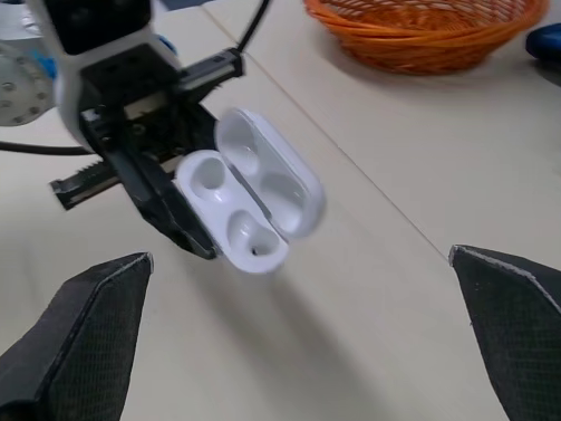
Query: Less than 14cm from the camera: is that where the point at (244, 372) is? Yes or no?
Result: no
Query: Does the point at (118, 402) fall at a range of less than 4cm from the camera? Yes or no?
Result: no
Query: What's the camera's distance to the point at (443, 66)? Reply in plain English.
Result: The camera depth at the point at (443, 66) is 52.3cm.
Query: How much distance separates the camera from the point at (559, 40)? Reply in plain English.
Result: From where the picture was taken, the point at (559, 40) is about 49.6cm away.
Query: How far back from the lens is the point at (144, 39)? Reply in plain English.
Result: Looking through the camera, the point at (144, 39) is about 20.1cm away.
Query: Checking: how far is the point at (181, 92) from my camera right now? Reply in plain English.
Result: The point at (181, 92) is at a depth of 21.9cm.
